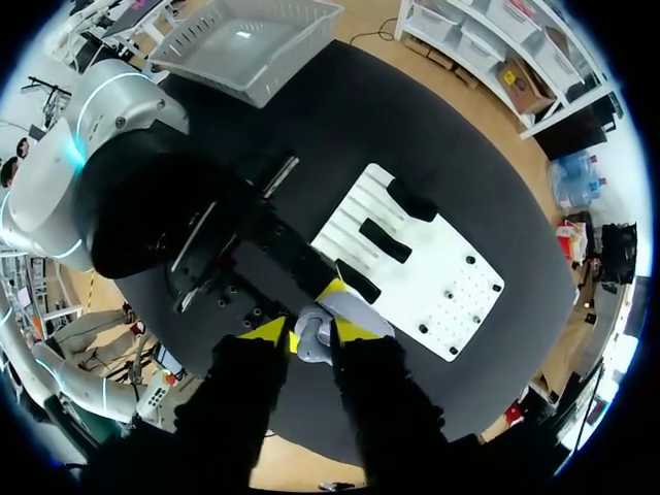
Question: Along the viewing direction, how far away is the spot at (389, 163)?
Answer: 276 millimetres

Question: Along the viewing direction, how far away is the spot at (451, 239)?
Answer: 263 millimetres

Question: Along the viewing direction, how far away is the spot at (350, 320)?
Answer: 107 millimetres

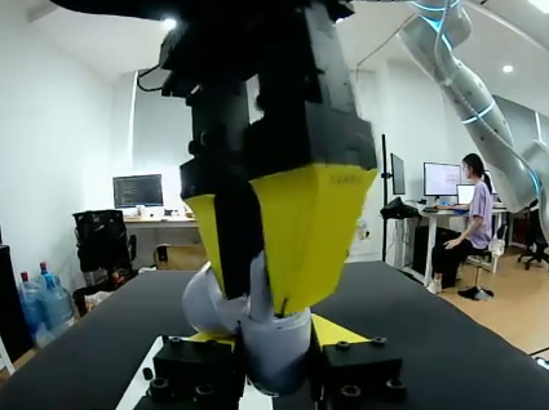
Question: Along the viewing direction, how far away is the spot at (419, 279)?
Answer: 2285 millimetres

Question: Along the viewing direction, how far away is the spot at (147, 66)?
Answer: 2695 millimetres

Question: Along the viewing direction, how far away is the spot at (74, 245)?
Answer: 2112 millimetres

